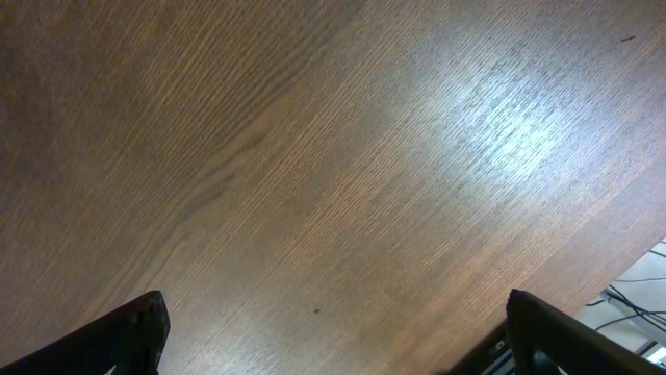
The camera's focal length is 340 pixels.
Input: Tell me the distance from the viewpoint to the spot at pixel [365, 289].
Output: Roughly 30.3 centimeters
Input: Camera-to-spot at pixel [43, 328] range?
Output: Roughly 27.1 centimeters
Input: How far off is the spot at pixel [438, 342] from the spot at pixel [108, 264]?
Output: Roughly 31.0 centimeters
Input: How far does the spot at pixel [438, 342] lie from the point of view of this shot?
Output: Roughly 34.3 centimeters
